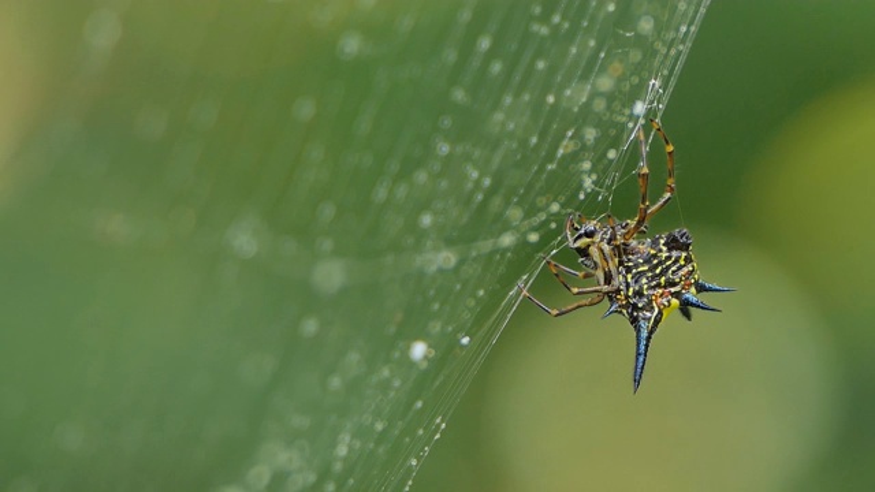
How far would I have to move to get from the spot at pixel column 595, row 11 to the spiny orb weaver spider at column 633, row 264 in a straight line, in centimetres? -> ~1.7 cm.
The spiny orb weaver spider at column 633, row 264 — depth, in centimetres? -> ~9.4 cm.
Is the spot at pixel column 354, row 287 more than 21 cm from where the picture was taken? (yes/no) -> No.
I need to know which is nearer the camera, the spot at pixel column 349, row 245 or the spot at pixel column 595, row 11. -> The spot at pixel column 595, row 11.
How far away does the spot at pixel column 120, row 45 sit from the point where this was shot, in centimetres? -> ~12.2 cm.
